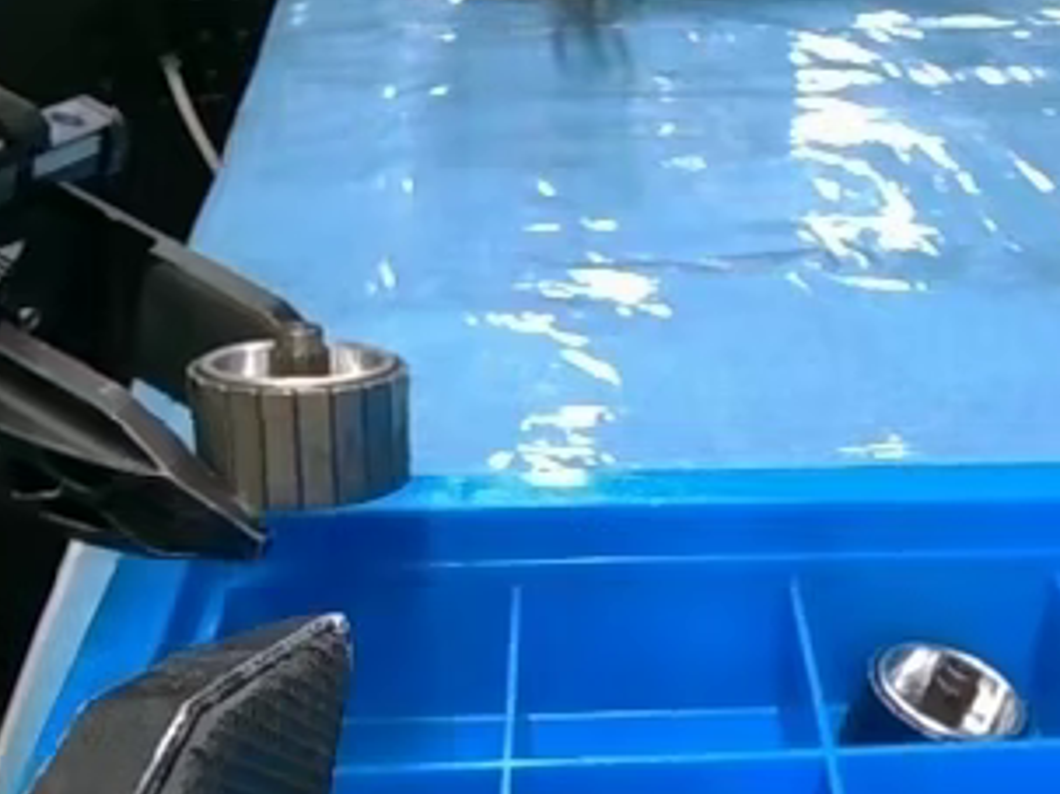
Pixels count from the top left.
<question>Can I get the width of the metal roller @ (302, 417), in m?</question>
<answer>0.032 m.</answer>
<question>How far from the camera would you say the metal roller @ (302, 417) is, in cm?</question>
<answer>20.5 cm.</answer>
